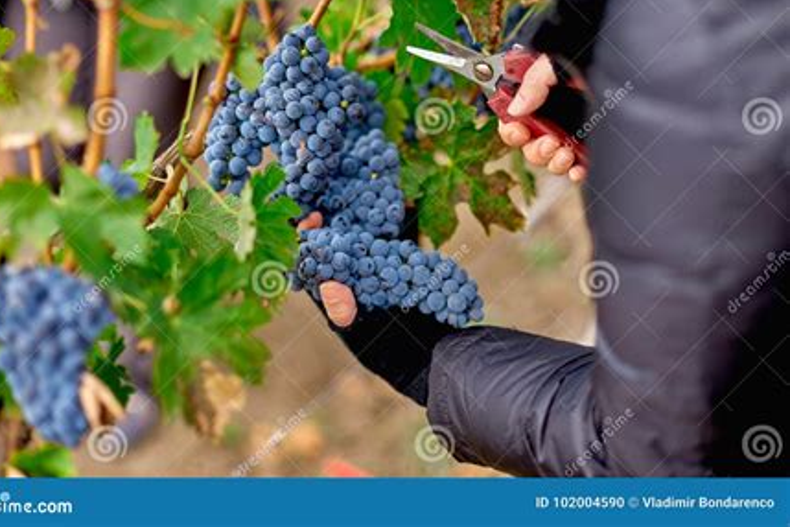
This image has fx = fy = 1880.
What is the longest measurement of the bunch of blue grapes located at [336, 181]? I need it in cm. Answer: 22.2 cm
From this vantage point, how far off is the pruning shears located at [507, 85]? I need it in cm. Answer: 128.5 cm
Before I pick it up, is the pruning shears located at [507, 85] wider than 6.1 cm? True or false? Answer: false
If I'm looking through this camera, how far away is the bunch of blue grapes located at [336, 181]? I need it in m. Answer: 1.328 m
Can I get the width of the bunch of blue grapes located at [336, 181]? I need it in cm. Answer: 11.2 cm
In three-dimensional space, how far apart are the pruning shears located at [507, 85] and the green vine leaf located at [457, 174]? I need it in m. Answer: 0.201 m
